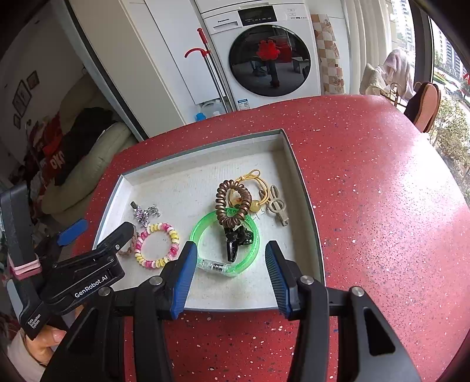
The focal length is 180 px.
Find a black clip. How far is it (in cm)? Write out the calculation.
Location: (240, 236)
Edges: (226, 245), (253, 242)
Apparent span = sqrt((253 - 226)^2 + (245 - 242)^2) = 27 px
True span: about 2.6 cm
Distance = focal length * true span / apparent span = 180 * 2.6 / 27 = 17.3 cm
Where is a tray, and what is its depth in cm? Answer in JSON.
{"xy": [181, 183], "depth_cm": 26.9}
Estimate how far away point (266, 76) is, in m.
0.90
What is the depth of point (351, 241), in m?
0.15
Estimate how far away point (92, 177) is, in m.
0.74
